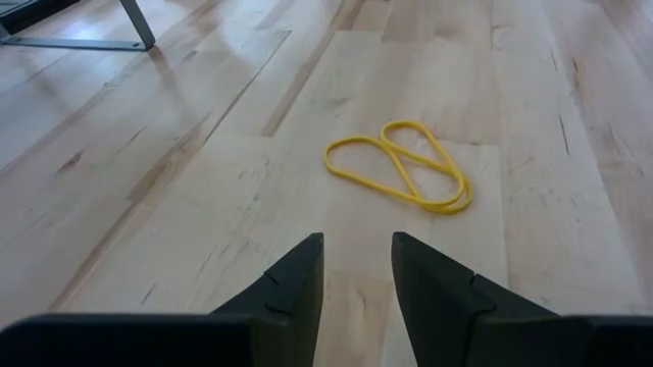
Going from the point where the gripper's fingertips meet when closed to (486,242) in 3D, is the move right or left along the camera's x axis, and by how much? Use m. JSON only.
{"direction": "right", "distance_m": 0.055}

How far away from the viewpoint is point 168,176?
19.2 cm

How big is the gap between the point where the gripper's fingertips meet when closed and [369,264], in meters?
0.030

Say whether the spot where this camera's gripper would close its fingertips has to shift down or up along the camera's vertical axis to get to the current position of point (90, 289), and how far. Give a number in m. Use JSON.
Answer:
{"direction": "down", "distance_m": 0.027}

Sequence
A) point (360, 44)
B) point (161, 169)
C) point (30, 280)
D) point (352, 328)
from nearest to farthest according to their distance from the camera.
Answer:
point (352, 328), point (30, 280), point (161, 169), point (360, 44)

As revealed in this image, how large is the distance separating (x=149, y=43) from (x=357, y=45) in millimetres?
208

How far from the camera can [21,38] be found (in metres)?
0.386

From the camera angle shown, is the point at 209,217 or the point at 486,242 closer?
the point at 486,242

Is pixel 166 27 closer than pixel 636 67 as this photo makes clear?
No

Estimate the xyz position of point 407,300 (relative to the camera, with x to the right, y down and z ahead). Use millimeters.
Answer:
(21, 31, 90)

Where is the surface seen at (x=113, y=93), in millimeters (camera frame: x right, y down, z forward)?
(-178, -78, 271)

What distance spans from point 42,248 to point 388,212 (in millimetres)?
175

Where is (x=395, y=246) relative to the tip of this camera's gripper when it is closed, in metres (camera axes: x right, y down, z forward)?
(0.010, -0.001, -0.007)

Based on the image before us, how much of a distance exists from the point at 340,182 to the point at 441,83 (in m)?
0.112

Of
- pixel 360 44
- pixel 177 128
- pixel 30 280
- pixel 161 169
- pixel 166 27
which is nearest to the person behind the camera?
pixel 30 280

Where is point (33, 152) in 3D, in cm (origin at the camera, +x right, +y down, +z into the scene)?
(-20.5, -2.4, 22.6)

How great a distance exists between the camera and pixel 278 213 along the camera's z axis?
163 mm

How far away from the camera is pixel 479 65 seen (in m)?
0.234

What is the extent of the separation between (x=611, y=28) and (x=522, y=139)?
16.2cm

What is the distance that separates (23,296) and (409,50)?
280 millimetres

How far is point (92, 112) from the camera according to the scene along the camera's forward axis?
25.4cm

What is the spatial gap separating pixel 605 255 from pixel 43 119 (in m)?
0.363

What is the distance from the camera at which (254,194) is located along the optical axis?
0.175 meters

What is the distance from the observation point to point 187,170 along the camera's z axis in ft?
0.635

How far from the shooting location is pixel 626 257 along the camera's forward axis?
0.125 meters

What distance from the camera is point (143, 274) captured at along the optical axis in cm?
14.8

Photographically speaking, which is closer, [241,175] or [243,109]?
[241,175]
